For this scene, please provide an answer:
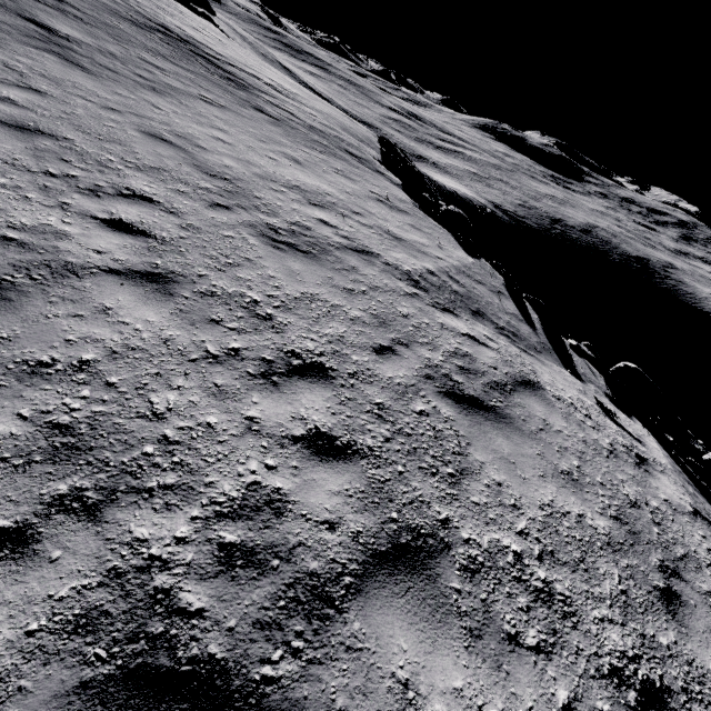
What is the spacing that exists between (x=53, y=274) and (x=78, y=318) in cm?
74

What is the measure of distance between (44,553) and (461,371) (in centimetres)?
490

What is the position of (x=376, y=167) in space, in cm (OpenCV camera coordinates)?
(95, -867, 1636)

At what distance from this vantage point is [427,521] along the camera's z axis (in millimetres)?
3266

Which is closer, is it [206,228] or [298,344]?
[298,344]

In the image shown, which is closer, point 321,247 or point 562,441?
point 562,441

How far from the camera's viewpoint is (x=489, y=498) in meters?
3.77

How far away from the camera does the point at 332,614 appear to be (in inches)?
96.0

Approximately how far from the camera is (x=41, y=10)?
1088cm

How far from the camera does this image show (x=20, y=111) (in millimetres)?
6059

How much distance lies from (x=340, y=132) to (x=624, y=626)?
66.4ft

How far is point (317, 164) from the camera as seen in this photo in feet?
37.3

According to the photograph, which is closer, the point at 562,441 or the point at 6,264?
the point at 6,264

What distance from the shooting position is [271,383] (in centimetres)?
377

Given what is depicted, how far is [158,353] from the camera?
11.5ft

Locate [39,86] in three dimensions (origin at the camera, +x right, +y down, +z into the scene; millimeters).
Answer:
(-6335, -5399, 7125)

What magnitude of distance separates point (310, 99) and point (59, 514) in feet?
88.3

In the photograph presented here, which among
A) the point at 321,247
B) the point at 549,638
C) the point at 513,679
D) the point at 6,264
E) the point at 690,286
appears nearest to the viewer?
the point at 513,679

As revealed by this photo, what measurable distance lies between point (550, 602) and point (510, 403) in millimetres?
2685

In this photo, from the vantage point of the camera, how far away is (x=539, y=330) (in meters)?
10.2

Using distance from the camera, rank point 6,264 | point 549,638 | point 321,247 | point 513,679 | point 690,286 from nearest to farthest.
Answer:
point 513,679, point 549,638, point 6,264, point 321,247, point 690,286

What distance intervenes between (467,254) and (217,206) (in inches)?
308

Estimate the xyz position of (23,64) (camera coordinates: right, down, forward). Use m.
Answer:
(-7.08, -6.20, 7.59)
